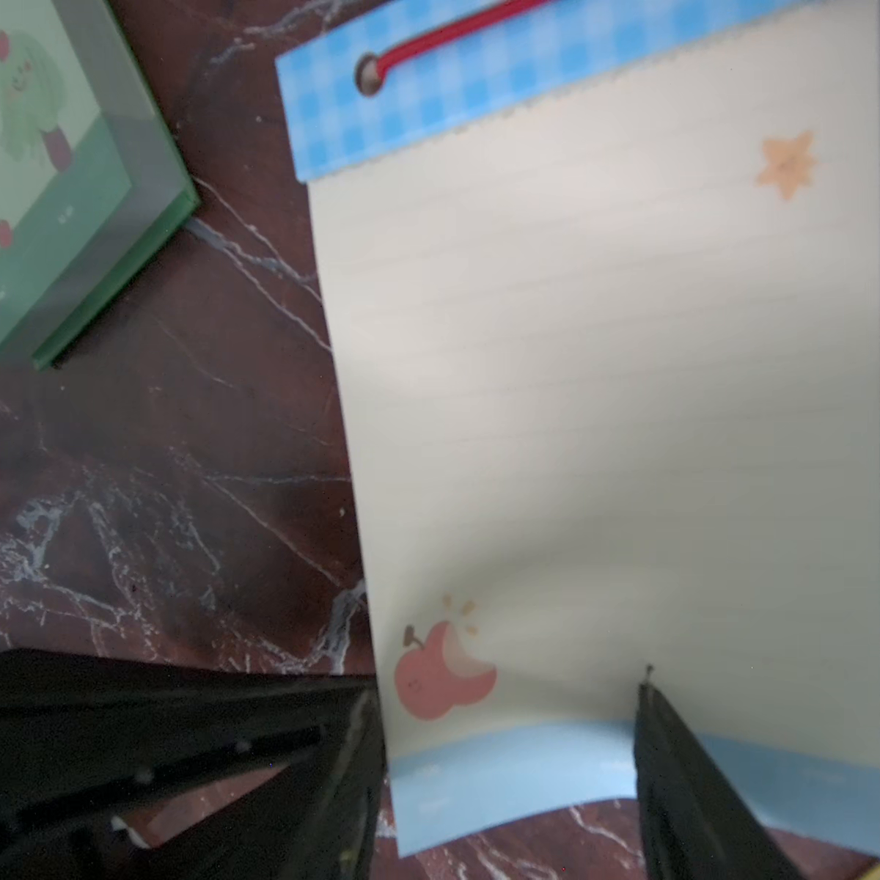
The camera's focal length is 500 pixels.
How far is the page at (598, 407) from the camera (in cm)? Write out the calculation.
Real size ≈ 13.0 cm
Edges: (595, 79), (603, 797)
Size in pixels = sqrt((603 - 595)^2 + (797 - 79)^2) = 718 px
Distance = focal length * real size / size in pixels = 500 * 13.0 / 718 = 9.1 cm
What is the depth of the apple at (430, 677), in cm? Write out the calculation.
Real size ≈ 1.9 cm
Edges: (403, 705), (462, 646)
Size in pixels = sqrt((462 - 403)^2 + (705 - 646)^2) = 83 px
Distance = focal length * real size / size in pixels = 500 * 1.9 / 83 = 11.4 cm
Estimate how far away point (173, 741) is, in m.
0.086
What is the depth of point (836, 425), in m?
0.081
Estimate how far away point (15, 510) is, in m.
0.189
